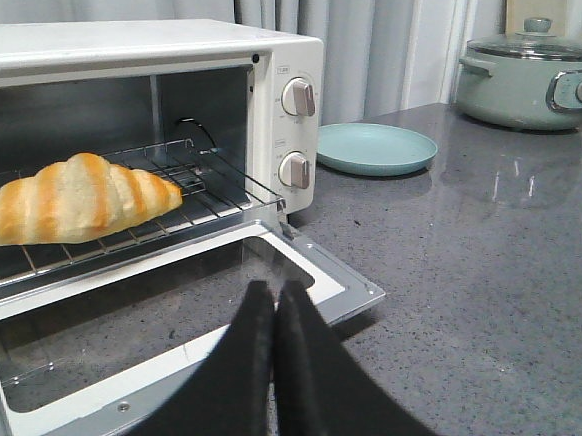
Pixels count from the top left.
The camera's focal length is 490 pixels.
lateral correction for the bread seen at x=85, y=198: left
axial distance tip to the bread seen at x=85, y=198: 8.2 in
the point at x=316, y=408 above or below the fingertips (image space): below
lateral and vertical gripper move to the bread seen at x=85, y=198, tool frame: 4.9 in left / 2.3 in down
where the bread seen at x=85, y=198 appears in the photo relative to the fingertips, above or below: above
